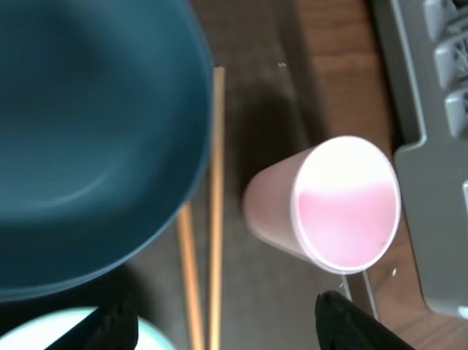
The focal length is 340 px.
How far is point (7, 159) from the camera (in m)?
0.201
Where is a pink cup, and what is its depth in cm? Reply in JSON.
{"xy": [295, 199], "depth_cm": 17.7}
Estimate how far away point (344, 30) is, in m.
0.310
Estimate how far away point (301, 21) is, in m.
0.291
